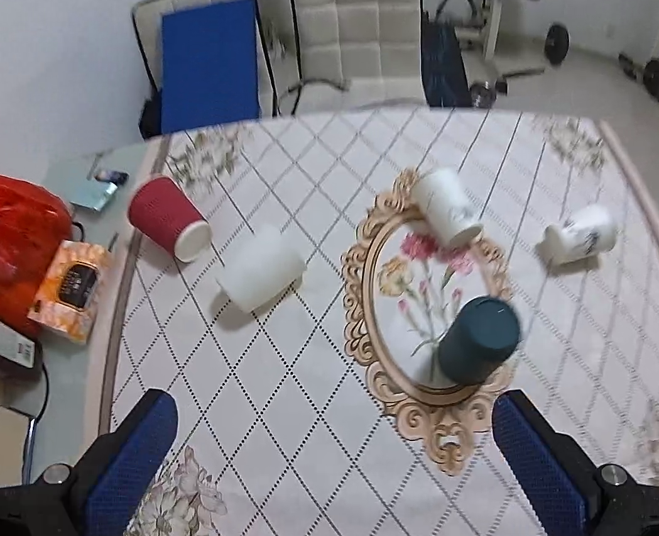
[INFO] the spot at <460, 443> distance from viewpoint: 0.375 m
[INFO] the spot at <188, 22> distance to camera: 0.945 m
[INFO] the spot at <84, 134> depth estimate: 0.818 m
[INFO] closest to lens, the spot at <321, 200> or the spot at <223, 363>: The spot at <223, 363>
